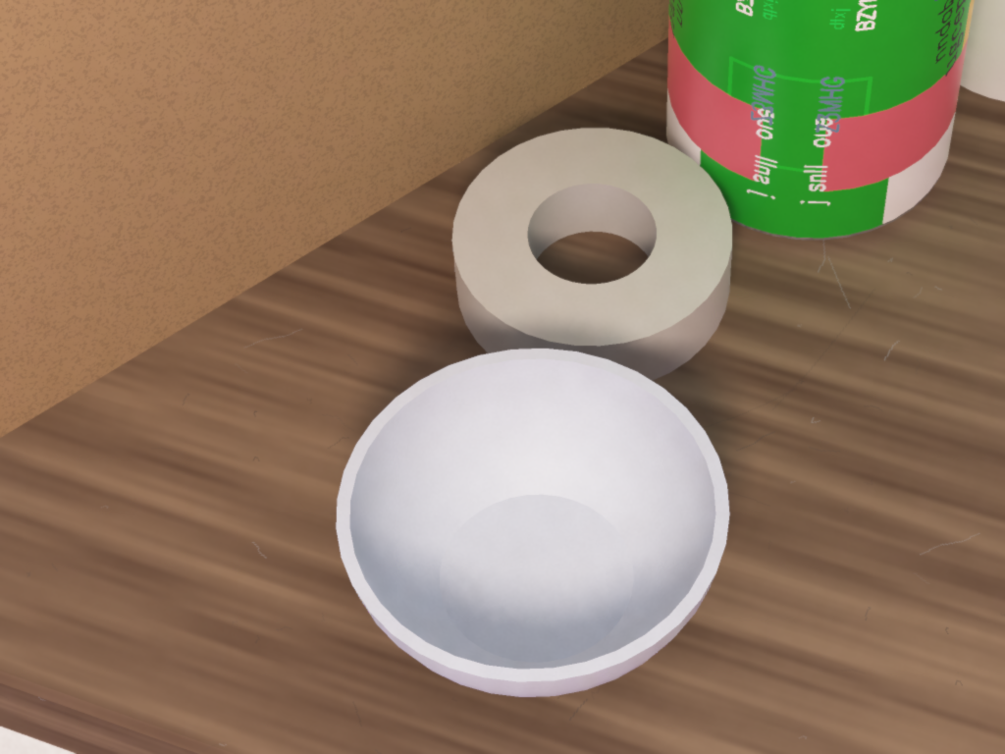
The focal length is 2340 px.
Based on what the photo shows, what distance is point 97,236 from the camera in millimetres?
546

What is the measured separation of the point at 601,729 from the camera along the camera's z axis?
20.46 inches

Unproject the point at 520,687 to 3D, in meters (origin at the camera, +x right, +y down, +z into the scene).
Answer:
(0.004, 0.066, 0.493)

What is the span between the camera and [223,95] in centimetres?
54.1

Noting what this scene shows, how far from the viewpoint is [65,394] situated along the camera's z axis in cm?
57.8

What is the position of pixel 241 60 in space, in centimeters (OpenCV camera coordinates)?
(-6.0, -7.3, 53.7)

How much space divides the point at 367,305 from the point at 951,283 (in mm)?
147

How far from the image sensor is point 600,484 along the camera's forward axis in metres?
0.55

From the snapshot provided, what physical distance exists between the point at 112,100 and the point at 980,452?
8.64 inches

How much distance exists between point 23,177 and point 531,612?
0.493 feet

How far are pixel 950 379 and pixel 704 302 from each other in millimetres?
64

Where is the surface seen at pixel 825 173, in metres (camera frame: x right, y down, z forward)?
(0.079, -0.050, 0.571)

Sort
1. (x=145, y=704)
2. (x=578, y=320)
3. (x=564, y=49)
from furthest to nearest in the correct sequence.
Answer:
(x=564, y=49), (x=578, y=320), (x=145, y=704)

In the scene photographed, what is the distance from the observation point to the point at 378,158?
0.59m

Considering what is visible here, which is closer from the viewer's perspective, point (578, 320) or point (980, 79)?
point (578, 320)

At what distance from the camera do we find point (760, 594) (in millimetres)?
538

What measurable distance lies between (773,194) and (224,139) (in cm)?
13.7

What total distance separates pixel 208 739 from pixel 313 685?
0.087ft

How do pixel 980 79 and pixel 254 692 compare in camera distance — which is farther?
pixel 980 79

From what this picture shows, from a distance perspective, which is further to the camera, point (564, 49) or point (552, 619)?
point (564, 49)

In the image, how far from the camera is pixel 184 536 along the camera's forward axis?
554 mm

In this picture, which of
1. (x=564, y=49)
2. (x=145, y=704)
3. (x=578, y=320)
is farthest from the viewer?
(x=564, y=49)

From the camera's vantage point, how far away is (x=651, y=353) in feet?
1.85
